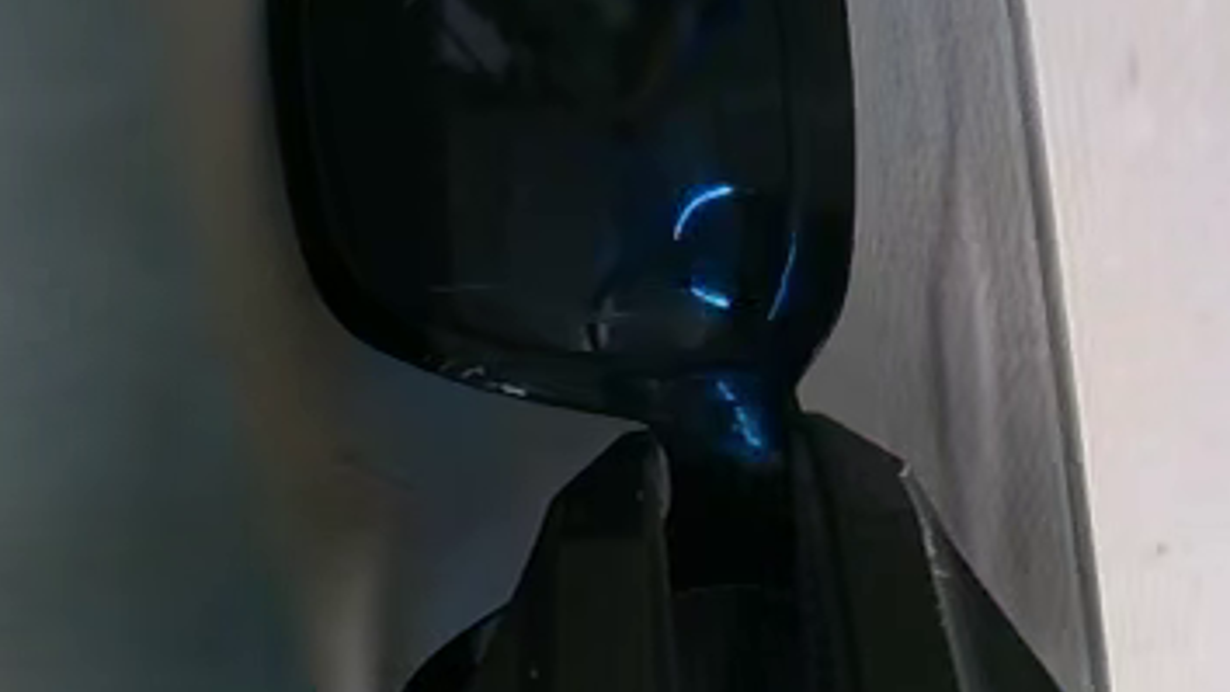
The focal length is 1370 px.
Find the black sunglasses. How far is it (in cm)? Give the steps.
Location: (564, 22)
Opposite edges: (343, 315), (849, 243)
Size in pixels = √((849 − 343)² + (315 − 243)²) = 511 px
Actual size ≈ 4.7 cm
Depth = focal length × actual size / size in pixels = 1370 × 4.7 / 511 = 12.6 cm
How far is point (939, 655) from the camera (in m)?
0.096
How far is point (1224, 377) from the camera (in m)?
0.202
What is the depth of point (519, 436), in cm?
13.3
